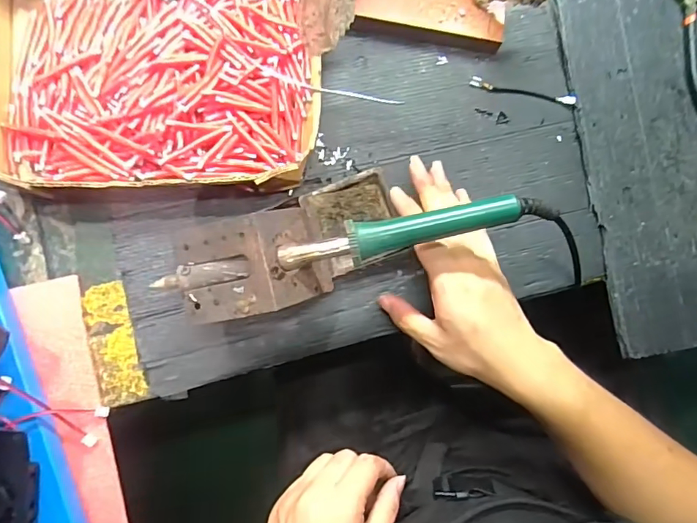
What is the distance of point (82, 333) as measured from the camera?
15.37 inches

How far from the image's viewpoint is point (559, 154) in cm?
43.2

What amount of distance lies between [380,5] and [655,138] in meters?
0.286

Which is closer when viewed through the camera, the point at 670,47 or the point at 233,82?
the point at 233,82

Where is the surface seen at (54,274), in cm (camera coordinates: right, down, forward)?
(-22.7, 1.0, 39.6)

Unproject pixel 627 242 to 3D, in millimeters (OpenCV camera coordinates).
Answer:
(258, -17, 427)

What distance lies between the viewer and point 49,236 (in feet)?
1.304

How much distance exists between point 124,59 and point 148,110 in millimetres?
48

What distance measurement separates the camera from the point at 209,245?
1.121 feet

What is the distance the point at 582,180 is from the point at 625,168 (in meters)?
0.046

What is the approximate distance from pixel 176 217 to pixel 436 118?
23.8 cm

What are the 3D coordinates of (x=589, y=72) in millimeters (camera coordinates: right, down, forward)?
(227, -178, 439)

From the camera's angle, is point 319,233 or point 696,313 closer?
point 319,233

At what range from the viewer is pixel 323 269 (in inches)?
15.32

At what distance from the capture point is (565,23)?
1.441 feet

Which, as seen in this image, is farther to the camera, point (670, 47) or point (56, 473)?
point (670, 47)

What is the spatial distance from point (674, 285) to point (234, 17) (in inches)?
17.85

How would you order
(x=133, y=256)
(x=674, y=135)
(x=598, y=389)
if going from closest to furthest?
(x=598, y=389)
(x=133, y=256)
(x=674, y=135)

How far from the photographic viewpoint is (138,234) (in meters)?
0.402

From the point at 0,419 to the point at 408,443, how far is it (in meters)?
0.339

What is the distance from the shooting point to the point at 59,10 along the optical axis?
1.289 feet

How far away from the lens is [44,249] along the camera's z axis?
1.305 ft

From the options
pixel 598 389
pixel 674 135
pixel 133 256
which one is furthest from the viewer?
pixel 674 135
